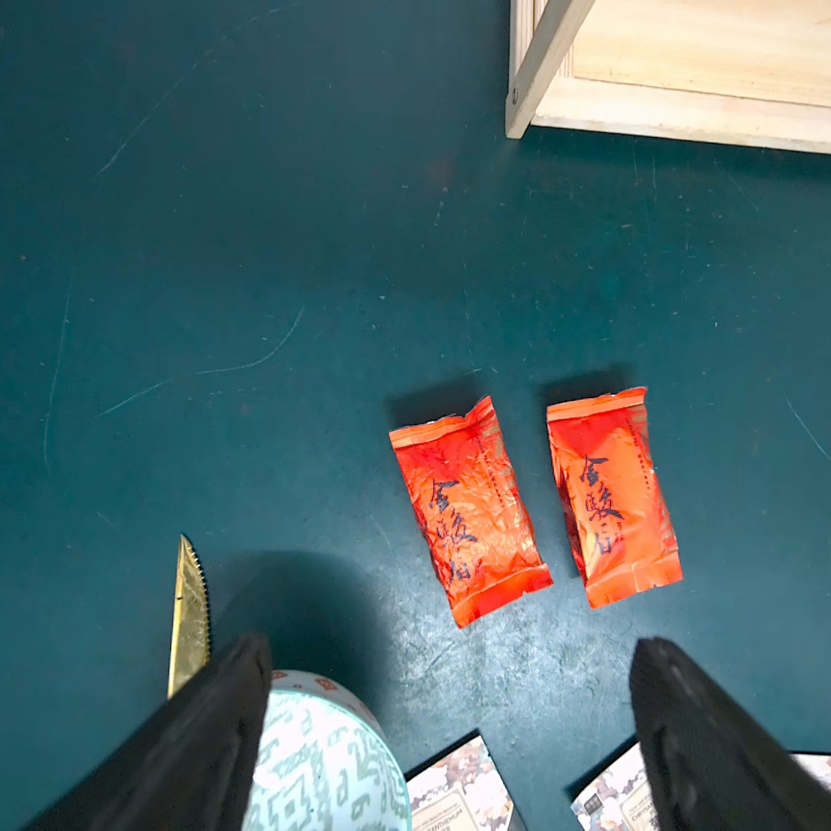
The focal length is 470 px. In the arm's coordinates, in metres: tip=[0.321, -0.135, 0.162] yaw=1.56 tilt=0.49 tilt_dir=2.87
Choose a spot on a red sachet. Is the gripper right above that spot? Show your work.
Red sachet: at (456, 469)
Where the gripper would land: (415, 514)
Offset right in the picture ≈ 0.020 m
Offset up in the picture ≈ 0.020 m
Picture right, in the arm's axes = (cos(yaw), sin(yaw)) = (cos(1.56), sin(1.56)) = (0.011, 1.000)
Picture up, in the arm's axes = (-sin(yaw), cos(yaw)) = (-1.000, 0.011)
Move = offset right · picture right + offset up · picture up = 0.020 · (0.011, 1.000) + 0.020 · (-1.000, 0.011) = (-0.020, 0.020) m
Target = tip + move = (0.321, -0.135) + (-0.020, 0.020) = (0.301, -0.115) m
Distance to move = √((-0.020)² + 0.020²) = 0.028 m
Lined up (within 0.02 m)? 0.028 ≥ 0.02, so no
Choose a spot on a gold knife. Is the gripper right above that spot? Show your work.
Gold knife: at (189, 586)
Where the gripper would land: (415, 514)
Offset right in the picture ≈ -0.112 m
Offset up in the picture ≈ -0.035 m
Picture right, in the arm's axes = (cos(yaw), sin(yaw)) = (cos(1.56), sin(1.56)) = (0.011, 1.000)
Picture up, in the arm's axes = (-sin(yaw), cos(yaw)) = (-1.000, 0.011)
Move = offset right · picture right + offset up · picture up = -0.112 · (0.011, 1.000) + (-0.035) · (-1.000, 0.011) = (0.034, -0.112) m
Target = tip + move = (0.321, -0.135) + (0.034, -0.112) = (0.355, -0.247) m
Distance to move = √(0.034² + (-0.112)²) = 0.117 m
Lined up (within 0.02 m)? 0.117 ≥ 0.02, so no
